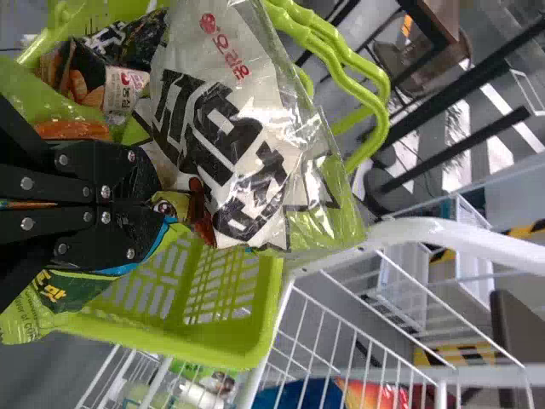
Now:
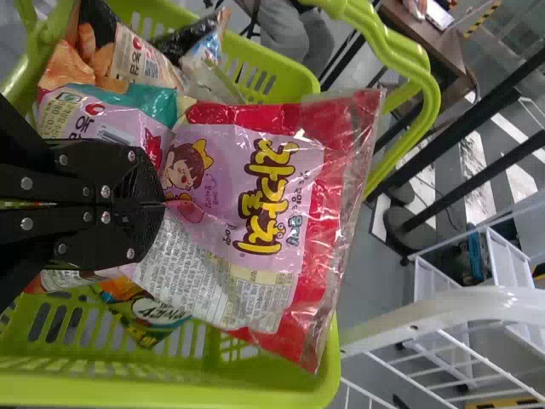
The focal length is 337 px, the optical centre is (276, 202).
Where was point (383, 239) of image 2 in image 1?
[361, 199]
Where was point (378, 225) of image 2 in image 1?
[358, 185]
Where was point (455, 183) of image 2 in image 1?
[436, 151]
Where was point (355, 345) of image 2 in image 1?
[314, 264]
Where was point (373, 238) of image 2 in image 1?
[353, 197]
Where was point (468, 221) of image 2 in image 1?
[443, 188]
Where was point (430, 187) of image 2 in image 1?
[412, 153]
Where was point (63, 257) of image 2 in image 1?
on the gripper
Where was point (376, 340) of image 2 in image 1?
[330, 259]
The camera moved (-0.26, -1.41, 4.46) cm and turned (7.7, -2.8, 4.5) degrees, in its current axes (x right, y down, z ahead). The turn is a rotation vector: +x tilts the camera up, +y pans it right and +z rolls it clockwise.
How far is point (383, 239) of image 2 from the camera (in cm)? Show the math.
In image 1: (361, 199)
Lens distortion: small
With the camera's turn undone = (361, 199) rotated by (-7.7, 2.8, -4.5) degrees = (381, 237)
Disparity in x = 381 - 383 = -2 px, too small to triangulate
Depth ≈ 195.6 cm
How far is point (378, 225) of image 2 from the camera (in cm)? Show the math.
In image 1: (358, 185)
Lens distortion: small
With the camera's turn undone = (358, 185) rotated by (-7.7, 2.8, -4.5) degrees = (376, 223)
Disparity in x = 376 - 378 = -2 px, too small to triangulate
Depth ≈ 199.9 cm
